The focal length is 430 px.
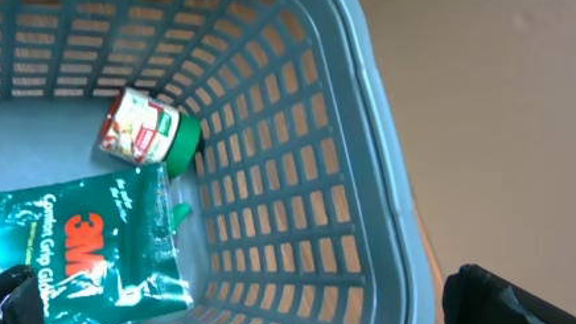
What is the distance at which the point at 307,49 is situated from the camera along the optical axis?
1.032 ft

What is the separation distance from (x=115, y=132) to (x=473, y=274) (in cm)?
34.0

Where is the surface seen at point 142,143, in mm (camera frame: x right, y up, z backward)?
(-133, 17, -379)

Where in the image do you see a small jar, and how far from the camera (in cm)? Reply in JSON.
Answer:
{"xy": [147, 134], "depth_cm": 38.0}

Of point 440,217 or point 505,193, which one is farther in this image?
point 440,217

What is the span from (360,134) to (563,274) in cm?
44.8

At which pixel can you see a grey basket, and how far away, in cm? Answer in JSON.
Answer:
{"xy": [381, 162], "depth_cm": 28.7}

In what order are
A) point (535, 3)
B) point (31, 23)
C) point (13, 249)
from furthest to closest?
point (535, 3)
point (13, 249)
point (31, 23)

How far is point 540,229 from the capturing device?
590 mm

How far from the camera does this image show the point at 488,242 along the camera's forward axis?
651mm

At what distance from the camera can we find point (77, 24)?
29.1cm

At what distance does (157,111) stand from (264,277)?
0.178 m

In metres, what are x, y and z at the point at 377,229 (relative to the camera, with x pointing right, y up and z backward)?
(0.057, -0.044, -0.290)

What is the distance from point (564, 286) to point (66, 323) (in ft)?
1.922

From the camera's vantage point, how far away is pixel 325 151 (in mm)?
320

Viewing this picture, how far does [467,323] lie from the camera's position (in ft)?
0.316

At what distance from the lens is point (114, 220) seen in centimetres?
36.2

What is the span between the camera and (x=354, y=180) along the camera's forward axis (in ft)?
0.990

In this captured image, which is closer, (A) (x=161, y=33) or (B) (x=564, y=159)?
(A) (x=161, y=33)
